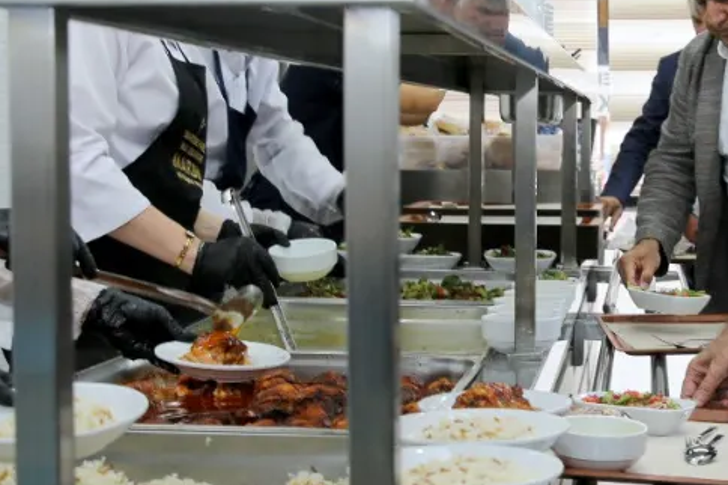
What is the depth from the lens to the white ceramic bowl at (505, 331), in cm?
247.7
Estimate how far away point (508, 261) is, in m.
3.808
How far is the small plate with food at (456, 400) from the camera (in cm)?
181.5
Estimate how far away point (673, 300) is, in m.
3.062
